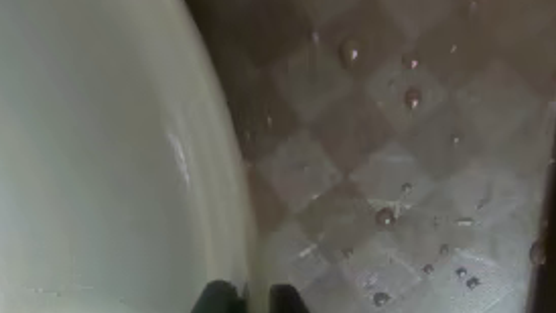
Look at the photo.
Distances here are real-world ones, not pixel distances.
Prompt: How far do you reckon the point at [406, 244] is from the point at [92, 299]?
Response: Roughly 63 millimeters

Prompt: How far away from the viewer does the point at [463, 198] sit?
Response: Roughly 132 millimeters

Prompt: Where along the depth axis is the point at [406, 244], counting from the camera?
Response: Roughly 134 millimeters

Prompt: Please report the distance between the lens and the point at [92, 299].
Response: Roughly 131 millimeters

